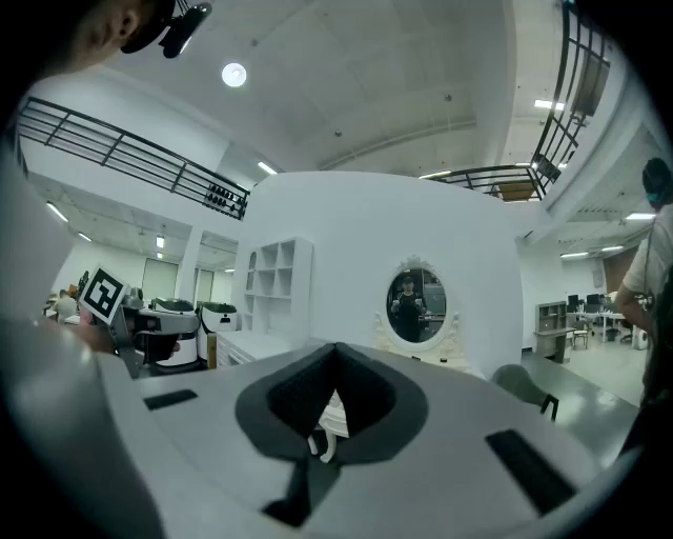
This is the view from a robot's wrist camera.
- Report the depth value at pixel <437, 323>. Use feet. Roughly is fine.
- 3 feet
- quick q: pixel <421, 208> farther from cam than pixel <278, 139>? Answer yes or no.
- no
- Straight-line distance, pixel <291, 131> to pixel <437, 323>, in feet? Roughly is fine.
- 18 feet
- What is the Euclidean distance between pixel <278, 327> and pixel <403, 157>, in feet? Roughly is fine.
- 18 feet
